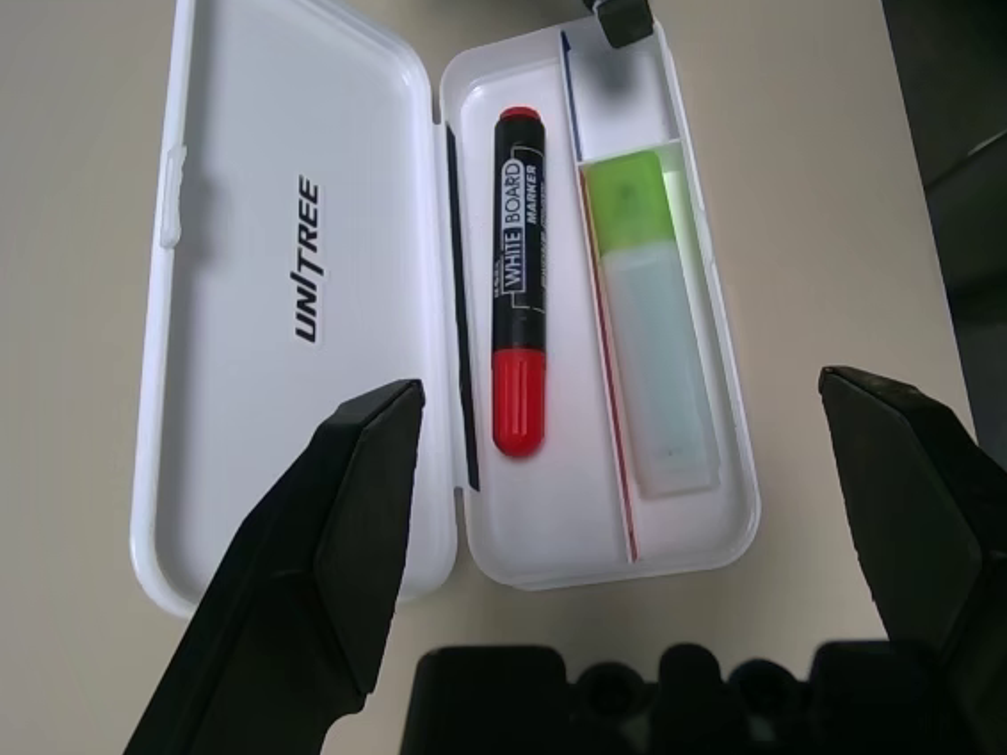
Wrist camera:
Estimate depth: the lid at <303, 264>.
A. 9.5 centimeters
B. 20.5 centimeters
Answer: B
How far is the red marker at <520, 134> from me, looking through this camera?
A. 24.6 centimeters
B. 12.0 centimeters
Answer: A
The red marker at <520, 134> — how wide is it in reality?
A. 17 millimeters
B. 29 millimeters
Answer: A
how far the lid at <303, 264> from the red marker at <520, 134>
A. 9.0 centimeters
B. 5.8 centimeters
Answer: A
